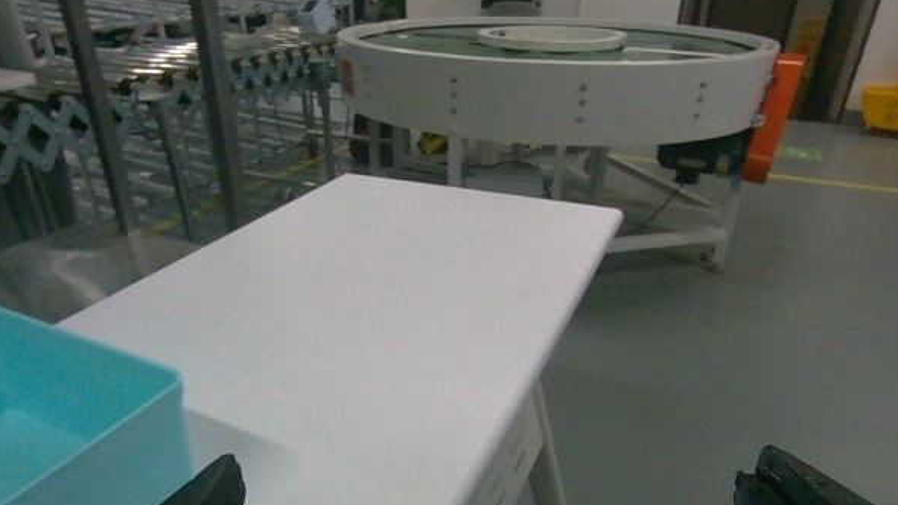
Prompt: How should the jaws travel relative to themselves to get to the blue box at pixel (69, 498)?
Response: Estimate: 0.202 m left, 0.170 m down and 0.156 m forward.

